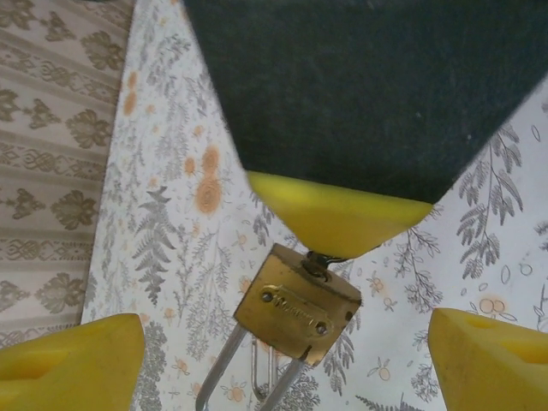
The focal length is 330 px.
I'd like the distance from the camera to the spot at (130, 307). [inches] 18.1
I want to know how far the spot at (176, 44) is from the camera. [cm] 47.6
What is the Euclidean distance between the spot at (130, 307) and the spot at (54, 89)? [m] 0.369
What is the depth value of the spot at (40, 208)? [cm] 52.7
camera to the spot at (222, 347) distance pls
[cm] 34.6
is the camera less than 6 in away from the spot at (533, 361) yes
